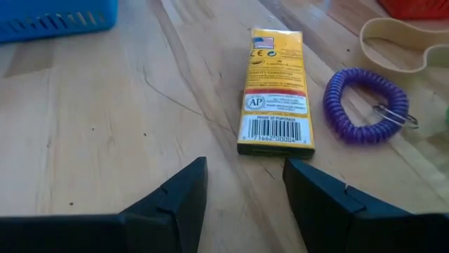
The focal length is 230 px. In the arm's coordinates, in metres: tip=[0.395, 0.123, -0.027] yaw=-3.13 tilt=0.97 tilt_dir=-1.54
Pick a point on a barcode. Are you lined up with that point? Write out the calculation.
Barcode: pixel (275, 129)
Spot straight below the gripper: (251, 165)
Error right in the picture ≈ 0.010 m
Error up in the picture ≈ 0.009 m
Picture right, in the arm's axes = (cos(yaw), sin(yaw)) = (cos(-3.13), sin(-3.13)) = (-1.000, -0.012)
Picture up, in the arm's axes = (-sin(yaw), cos(yaw)) = (0.012, -1.000)
Move = error right · picture right + error up · picture up = 0.010 · (-1.000, -0.012) + 0.009 · (0.012, -1.000) = (-0.010, -0.009) m
New position = tip + move = (0.395, 0.123) + (-0.010, -0.009) = (0.385, 0.114) m
Distance to move = √((-0.010)² + (-0.009)²) = 0.013 m
Lined up (within 0.02 m)? 0.013 < 0.02, so yes
